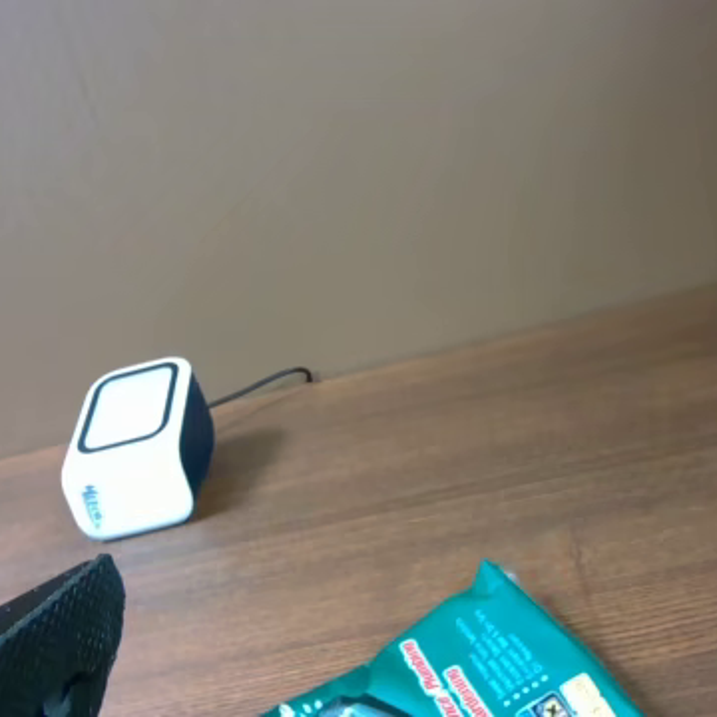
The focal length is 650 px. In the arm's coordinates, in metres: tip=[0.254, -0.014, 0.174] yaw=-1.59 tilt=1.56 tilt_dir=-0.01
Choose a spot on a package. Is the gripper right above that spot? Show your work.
Package: at (486, 660)
Where the gripper would land: below the image
Error right in the image ≈ -0.014 m
Error up in the image ≈ 0.118 m
Image right, in the arm's axes = (cos(yaw), sin(yaw)) = (cos(-1.59), sin(-1.59)) = (-0.019, -1.000)
Image up, in the arm's axes = (-sin(yaw), cos(yaw)) = (1.000, -0.019)
Move = error right · image right + error up · image up = -0.014 · (-0.019, -1.000) + 0.118 · (1.000, -0.019) = (0.118, 0.012) m
New position = tip + move = (0.254, -0.014) + (0.118, 0.012) = (0.372, -0.002) m
Distance to move = √(0.118² + 0.012²) = 0.119 m
Lined up (within 0.02 m)? 0.119 ≥ 0.02, so no
